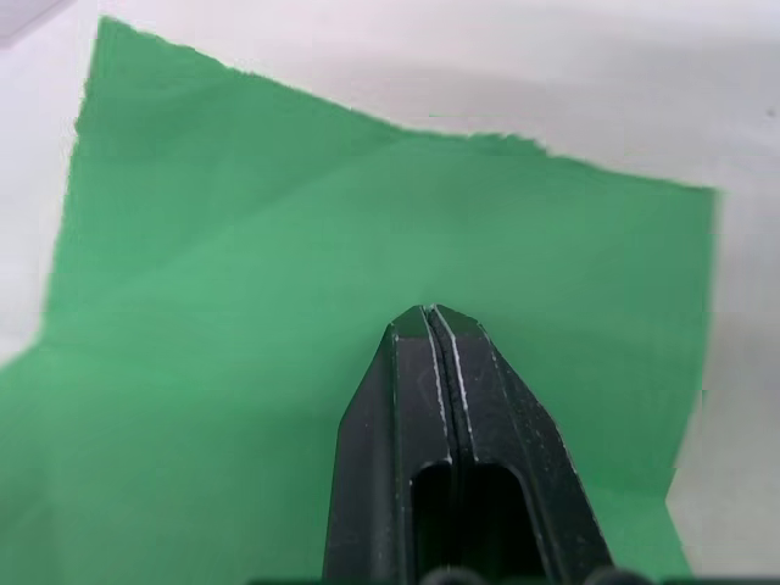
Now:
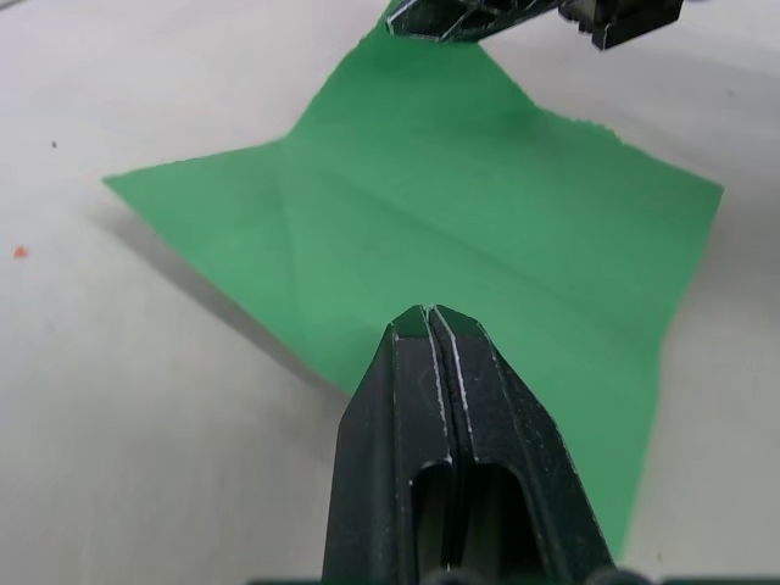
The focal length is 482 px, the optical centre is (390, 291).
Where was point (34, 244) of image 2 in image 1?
out of view
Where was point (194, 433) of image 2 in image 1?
out of view
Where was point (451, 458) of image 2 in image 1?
on the gripper
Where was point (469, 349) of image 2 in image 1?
on the gripper
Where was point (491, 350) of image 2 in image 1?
on the gripper
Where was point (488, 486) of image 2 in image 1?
on the gripper
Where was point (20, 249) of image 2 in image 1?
out of view
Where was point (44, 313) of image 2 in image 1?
out of view
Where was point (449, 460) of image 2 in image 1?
on the gripper
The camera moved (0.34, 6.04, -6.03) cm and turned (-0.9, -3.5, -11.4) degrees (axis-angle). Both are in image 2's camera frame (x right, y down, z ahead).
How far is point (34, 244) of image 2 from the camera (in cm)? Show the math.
Same point in image 1: out of view, so can't triangulate
Depth ≈ 15.9 cm
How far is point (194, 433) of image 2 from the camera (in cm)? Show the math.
Same point in image 1: out of view, so can't triangulate
Depth ≈ 12.5 cm
